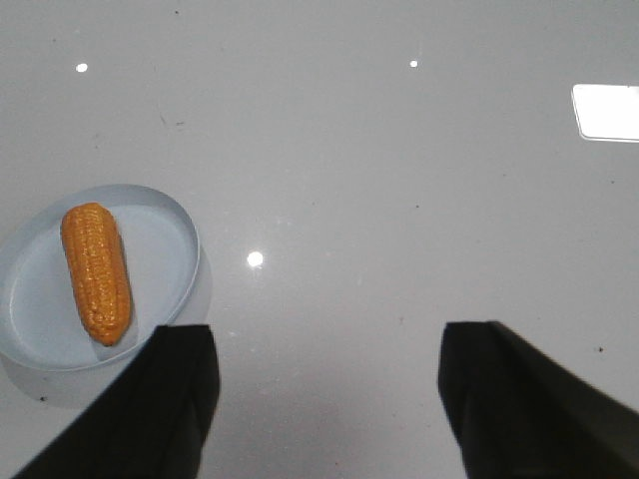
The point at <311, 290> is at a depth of 42.0 centimetres.
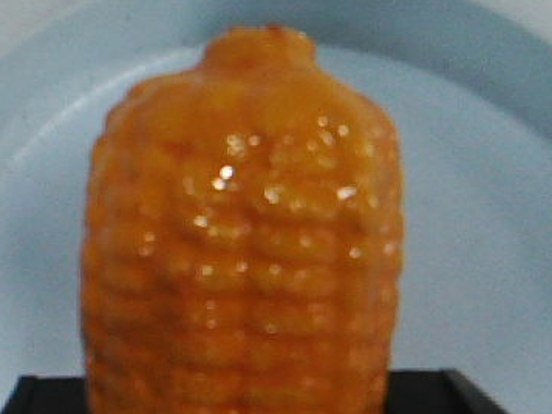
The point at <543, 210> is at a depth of 16.5 centimetres.
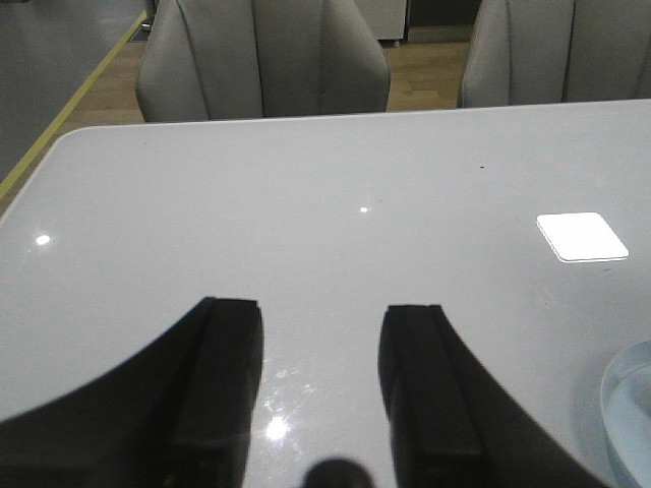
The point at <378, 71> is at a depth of 97.2 centimetres.
